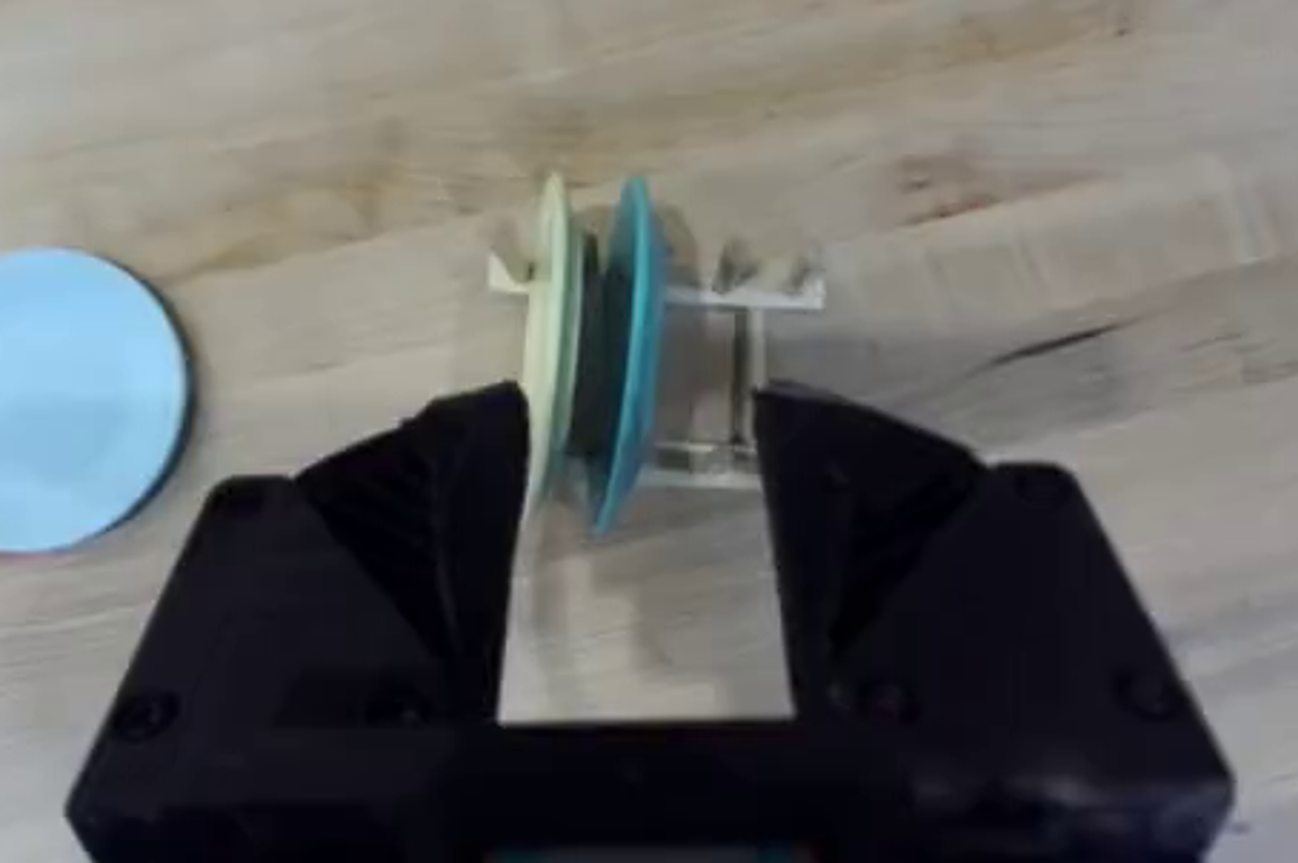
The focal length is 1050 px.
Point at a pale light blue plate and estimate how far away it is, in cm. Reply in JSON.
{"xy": [35, 395], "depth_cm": 39.8}
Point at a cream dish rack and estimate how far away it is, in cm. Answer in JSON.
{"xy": [750, 295], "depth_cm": 39.8}
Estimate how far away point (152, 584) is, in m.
0.394
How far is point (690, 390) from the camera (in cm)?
40.1
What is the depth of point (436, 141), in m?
0.414
